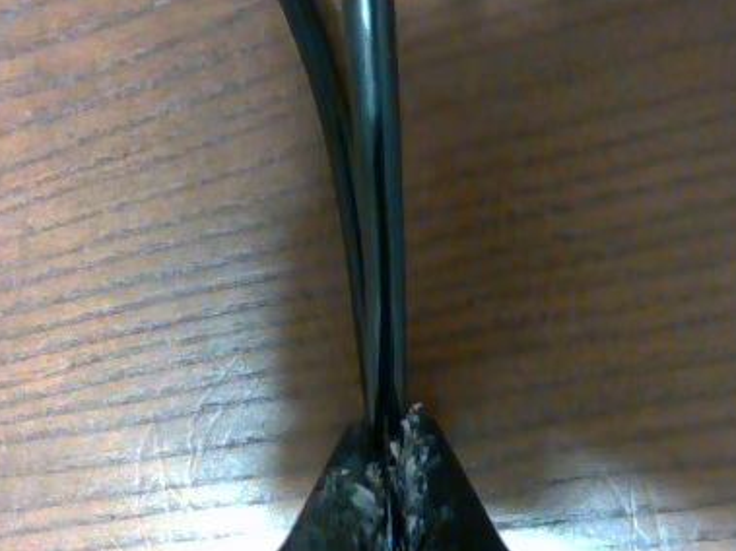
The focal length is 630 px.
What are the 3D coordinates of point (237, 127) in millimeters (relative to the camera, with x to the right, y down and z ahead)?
(-20, -23, 96)

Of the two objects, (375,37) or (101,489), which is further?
(101,489)

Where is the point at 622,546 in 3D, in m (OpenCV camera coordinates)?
(0.039, 0.041, 0.096)

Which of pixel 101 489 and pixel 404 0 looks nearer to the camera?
pixel 404 0

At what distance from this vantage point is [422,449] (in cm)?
8.9

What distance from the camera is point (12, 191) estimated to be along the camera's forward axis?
0.105 m

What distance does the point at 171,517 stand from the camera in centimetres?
11.0

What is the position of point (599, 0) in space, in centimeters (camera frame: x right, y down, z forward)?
(3.1, -3.7, 8.3)

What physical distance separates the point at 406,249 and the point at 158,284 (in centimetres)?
4.1

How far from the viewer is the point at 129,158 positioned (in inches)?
3.93

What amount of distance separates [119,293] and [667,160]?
0.086 meters

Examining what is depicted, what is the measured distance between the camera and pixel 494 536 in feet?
0.220

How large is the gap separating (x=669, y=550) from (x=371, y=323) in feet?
0.186

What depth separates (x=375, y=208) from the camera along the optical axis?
0.091 metres

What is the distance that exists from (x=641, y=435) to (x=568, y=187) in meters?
0.038

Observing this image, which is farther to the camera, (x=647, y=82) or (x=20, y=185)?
(x=20, y=185)

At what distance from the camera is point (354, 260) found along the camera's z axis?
95 mm

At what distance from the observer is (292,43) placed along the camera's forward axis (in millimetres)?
92

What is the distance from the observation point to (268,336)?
3.96 inches

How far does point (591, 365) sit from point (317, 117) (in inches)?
2.14
